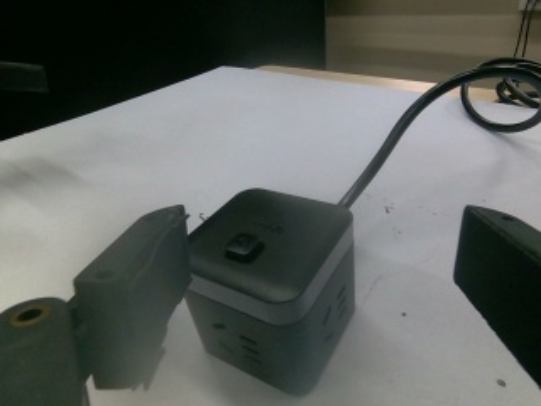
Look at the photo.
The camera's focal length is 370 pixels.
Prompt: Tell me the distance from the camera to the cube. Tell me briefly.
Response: Maybe 4.9 inches.

